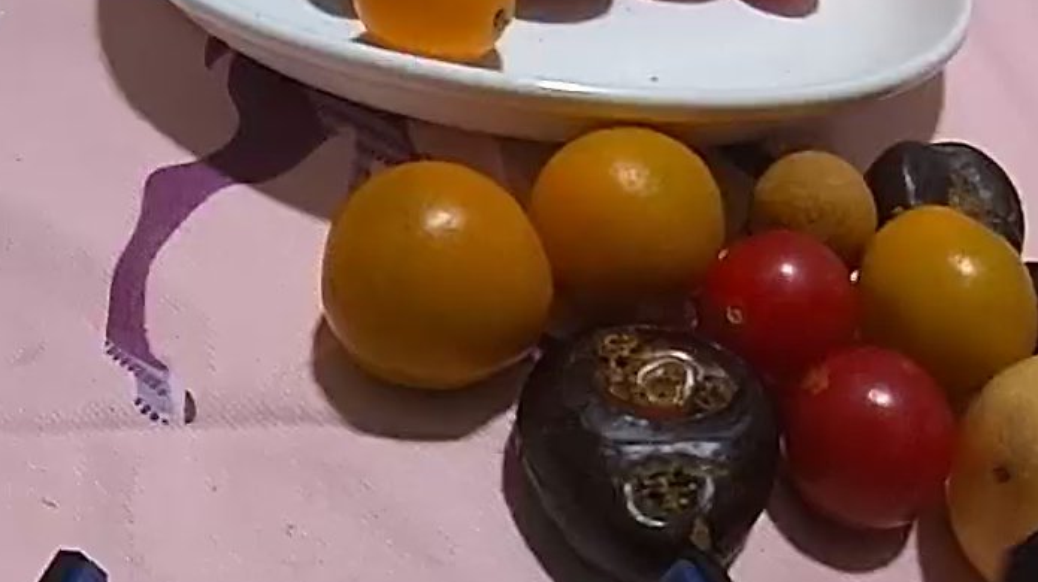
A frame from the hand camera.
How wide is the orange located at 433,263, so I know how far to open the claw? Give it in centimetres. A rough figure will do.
Probably around 4 centimetres.

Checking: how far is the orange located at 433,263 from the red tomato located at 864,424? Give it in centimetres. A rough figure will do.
It's about 7 centimetres.

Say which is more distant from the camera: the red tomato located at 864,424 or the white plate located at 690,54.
I think the white plate.

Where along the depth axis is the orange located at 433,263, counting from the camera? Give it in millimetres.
It's roughly 142 millimetres from the lens.

